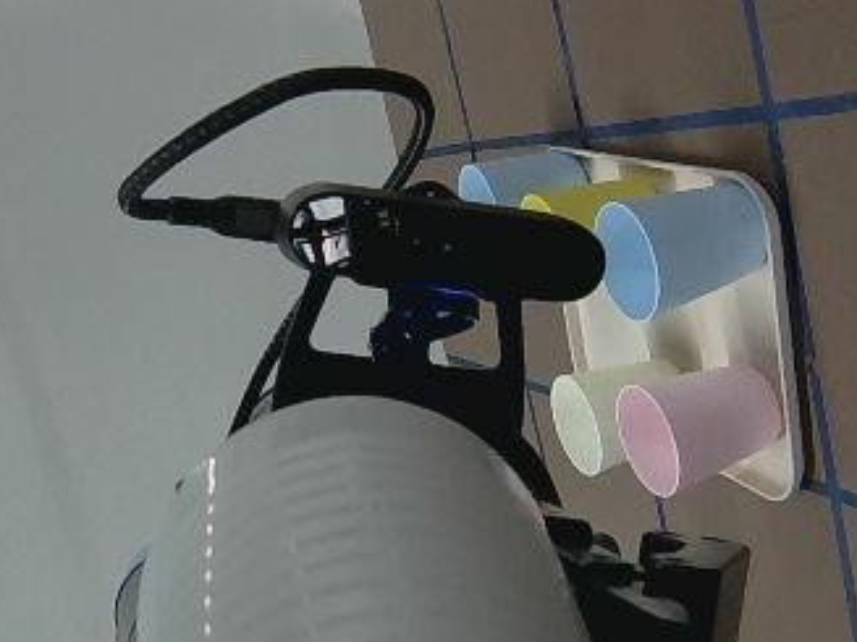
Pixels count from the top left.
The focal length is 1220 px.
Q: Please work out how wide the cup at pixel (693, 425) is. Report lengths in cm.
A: 6.7 centimetres.
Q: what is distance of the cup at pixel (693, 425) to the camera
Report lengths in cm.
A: 76.0 centimetres.
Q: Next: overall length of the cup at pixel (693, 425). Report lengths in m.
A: 0.104 metres.
